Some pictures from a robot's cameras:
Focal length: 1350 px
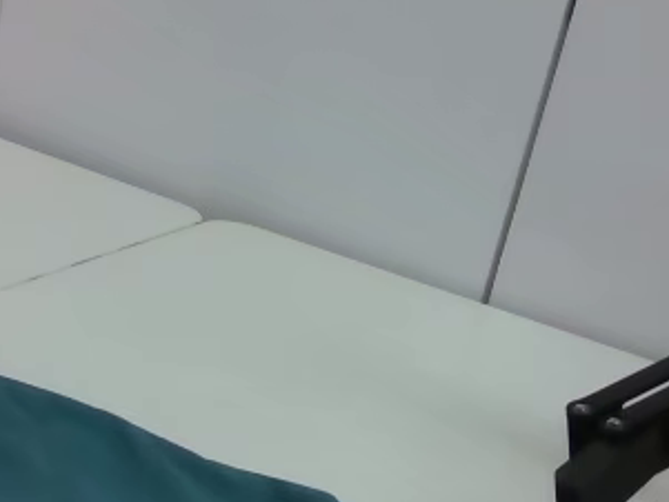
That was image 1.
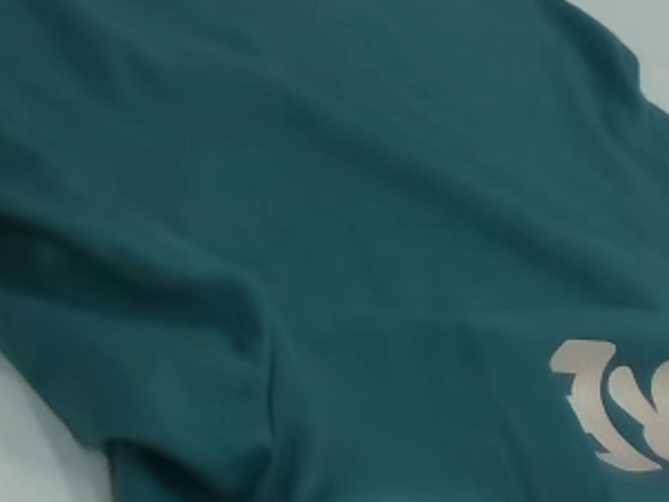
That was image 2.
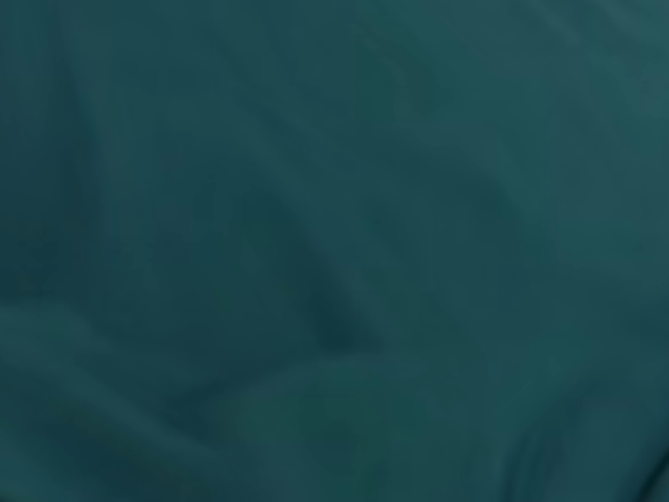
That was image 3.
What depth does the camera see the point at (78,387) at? Roughly 283 mm from the viewpoint.
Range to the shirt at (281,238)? The camera is 342 mm from the shirt at (281,238).
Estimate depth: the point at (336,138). Maybe 382 mm.
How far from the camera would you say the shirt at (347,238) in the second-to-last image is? 426 mm from the camera.
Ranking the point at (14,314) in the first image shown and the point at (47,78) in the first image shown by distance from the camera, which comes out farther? Farther: the point at (47,78) in the first image shown
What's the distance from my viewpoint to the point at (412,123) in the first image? The depth is 852 mm.
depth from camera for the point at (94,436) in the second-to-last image Roughly 294 mm from the viewpoint.
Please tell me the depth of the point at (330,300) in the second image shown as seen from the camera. It's 391 mm away.
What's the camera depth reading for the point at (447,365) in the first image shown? It's 723 mm away.
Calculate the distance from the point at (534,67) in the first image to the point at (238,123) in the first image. It's about 194 mm.
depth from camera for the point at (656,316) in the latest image The depth is 363 mm.
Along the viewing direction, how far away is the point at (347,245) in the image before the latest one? 424 mm from the camera.
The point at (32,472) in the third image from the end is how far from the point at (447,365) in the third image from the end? 294 mm or so.
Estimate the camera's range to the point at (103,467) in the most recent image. That's 268 mm.
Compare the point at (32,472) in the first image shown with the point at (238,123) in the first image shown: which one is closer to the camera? Closer: the point at (32,472) in the first image shown
